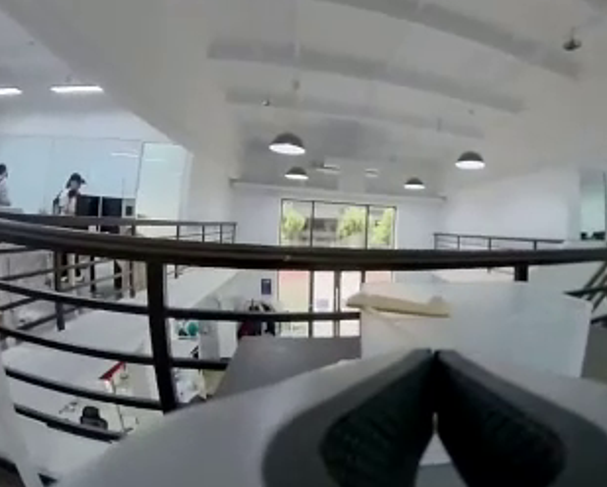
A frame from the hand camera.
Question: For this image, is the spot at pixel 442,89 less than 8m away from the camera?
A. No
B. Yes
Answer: B.

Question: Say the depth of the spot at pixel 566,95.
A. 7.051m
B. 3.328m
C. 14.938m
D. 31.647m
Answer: B.

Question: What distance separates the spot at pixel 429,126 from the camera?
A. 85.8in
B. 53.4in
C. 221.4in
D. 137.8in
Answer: C.

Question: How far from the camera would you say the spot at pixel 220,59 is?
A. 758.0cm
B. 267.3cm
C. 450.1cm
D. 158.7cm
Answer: C.

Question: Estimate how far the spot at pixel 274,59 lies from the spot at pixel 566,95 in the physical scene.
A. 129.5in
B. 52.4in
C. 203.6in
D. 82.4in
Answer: C.

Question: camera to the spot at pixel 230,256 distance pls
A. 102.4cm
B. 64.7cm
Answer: A.

